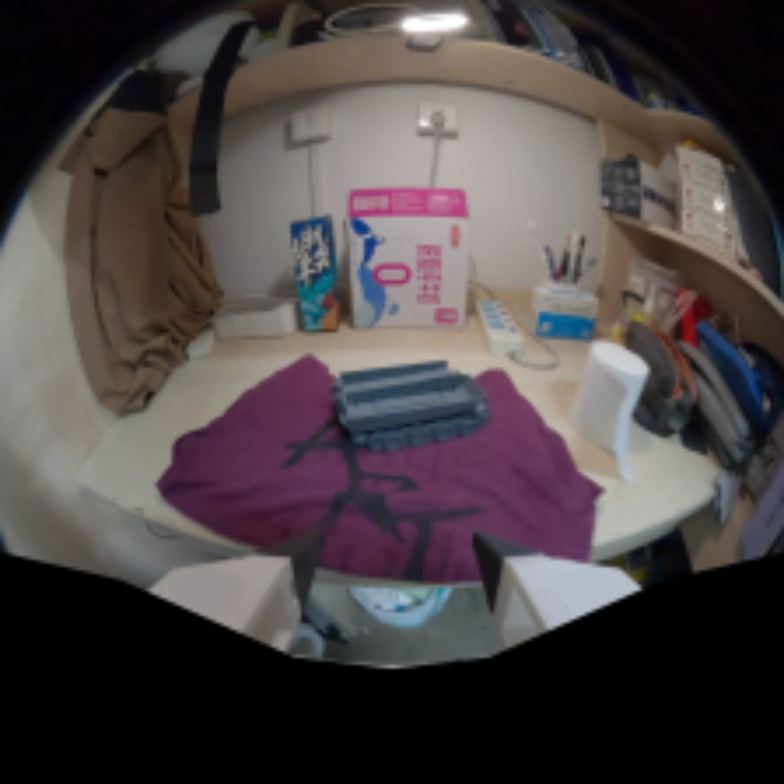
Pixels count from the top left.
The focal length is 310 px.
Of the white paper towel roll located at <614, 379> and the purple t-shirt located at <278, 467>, the white paper towel roll is taller.
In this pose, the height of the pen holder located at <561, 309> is 98 mm.
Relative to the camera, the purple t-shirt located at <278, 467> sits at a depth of 294 mm.
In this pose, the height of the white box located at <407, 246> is 264 mm.
